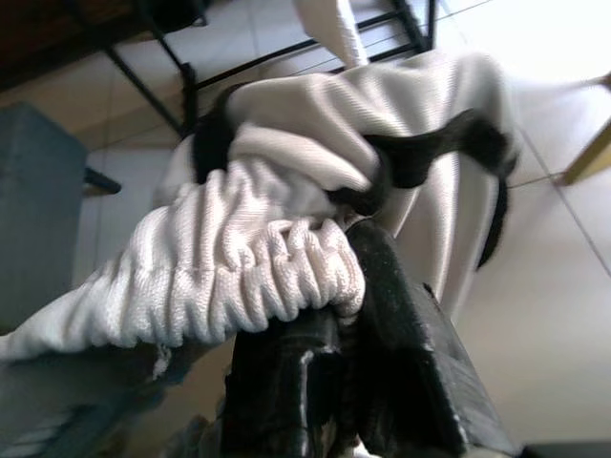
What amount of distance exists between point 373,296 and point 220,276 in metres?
0.026

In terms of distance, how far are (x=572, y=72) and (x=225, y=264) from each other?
3.641 feet

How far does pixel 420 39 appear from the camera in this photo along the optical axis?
98.1 centimetres

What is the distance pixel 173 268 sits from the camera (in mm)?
71

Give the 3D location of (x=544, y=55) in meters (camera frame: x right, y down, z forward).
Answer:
(0.581, -0.404, 0.935)

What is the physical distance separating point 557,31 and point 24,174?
1281mm

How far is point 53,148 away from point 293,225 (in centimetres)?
103.7

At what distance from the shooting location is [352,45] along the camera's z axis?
2.388ft

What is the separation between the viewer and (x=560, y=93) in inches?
35.14

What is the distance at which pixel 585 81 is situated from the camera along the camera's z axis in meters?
0.887

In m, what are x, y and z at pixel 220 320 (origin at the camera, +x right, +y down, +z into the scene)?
(-0.014, 0.016, 0.065)

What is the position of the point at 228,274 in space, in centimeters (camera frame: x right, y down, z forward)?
(-1.3, 0.9, 6.7)

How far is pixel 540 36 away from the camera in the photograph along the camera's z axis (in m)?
0.955

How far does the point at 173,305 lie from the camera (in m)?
0.067

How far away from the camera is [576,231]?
2.560ft

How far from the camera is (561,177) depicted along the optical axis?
82.6cm
